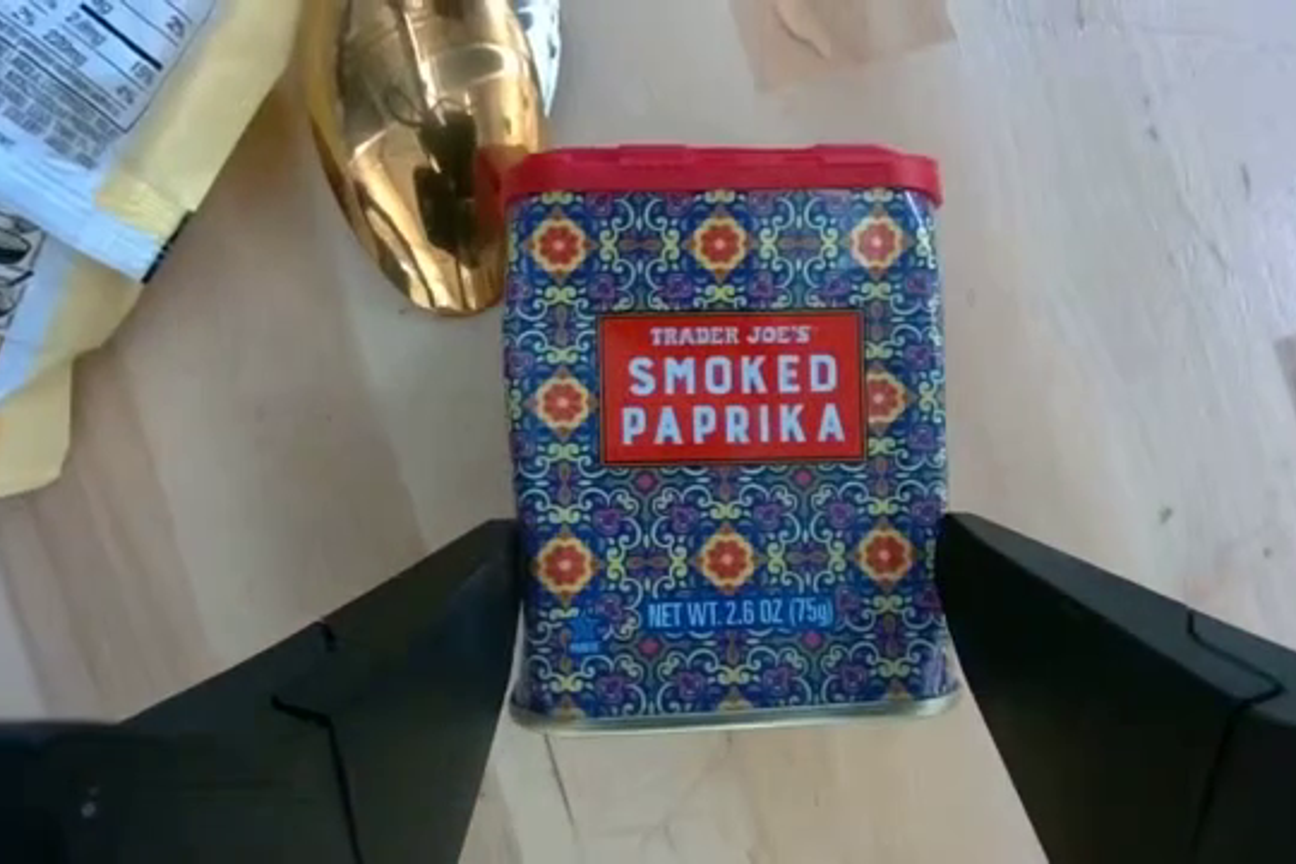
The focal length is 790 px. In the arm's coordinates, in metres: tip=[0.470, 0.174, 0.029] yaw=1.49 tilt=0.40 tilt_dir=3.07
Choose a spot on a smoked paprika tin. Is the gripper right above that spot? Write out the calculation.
Smoked paprika tin: pixel (726, 457)
Going straight down, the gripper lands at: (750, 560)
Offset right in the image ≈ -0.004 m
Offset up in the image ≈ 0.015 m
Image right, in the arm's axes = (cos(yaw), sin(yaw)) = (cos(1.49), sin(1.49)) = (0.081, 0.997)
Image up, in the arm's axes = (-sin(yaw), cos(yaw)) = (-0.997, 0.081)
Move = offset right × image right + offset up × image up = -0.004 × (0.081, 0.997) + 0.015 × (-0.997, 0.081) = (-0.015, -0.003) m
New position = tip + move = (0.470, 0.174) + (-0.015, -0.003) = (0.455, 0.171) m
Distance to move = √((-0.015)² + (-0.003)²) = 0.015 m
Lined up (within 0.02 m)? 0.015 < 0.02, so yes
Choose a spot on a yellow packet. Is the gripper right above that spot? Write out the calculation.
Yellow packet: pixel (6, 217)
Going straight down, the gripper lands at: (750, 560)
Offset right in the image ≈ -0.106 m
Offset up in the image ≈ 0.049 m
Image right, in the arm's axes = (cos(yaw), sin(yaw)) = (cos(1.49), sin(1.49)) = (0.081, 0.997)
Image up, in the arm's axes = (-sin(yaw), cos(yaw)) = (-0.997, 0.081)
Move = offset right × image right + offset up × image up = -0.106 × (0.081, 0.997) + 0.049 × (-0.997, 0.081) = (-0.057, -0.102) m
New position = tip + move = (0.470, 0.174) + (-0.057, -0.102) = (0.413, 0.072) m
Distance to move = √((-0.057)² + (-0.102)²) = 0.117 m
Lined up (within 0.02 m)? 0.117 ≥ 0.02, so no
